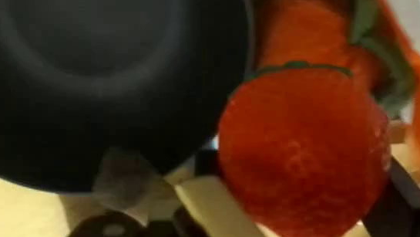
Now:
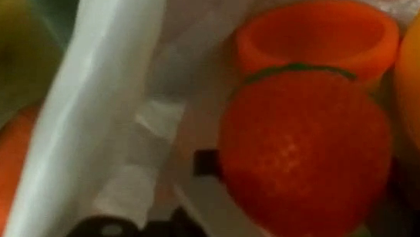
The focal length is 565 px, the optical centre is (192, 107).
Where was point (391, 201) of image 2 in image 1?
on the gripper
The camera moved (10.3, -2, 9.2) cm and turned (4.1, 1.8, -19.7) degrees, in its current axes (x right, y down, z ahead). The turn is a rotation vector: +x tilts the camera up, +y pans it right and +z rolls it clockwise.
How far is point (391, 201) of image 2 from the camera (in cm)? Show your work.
Match in image 1: it moves with the camera, so can't triangulate
Estimated depth ≈ 15.0 cm
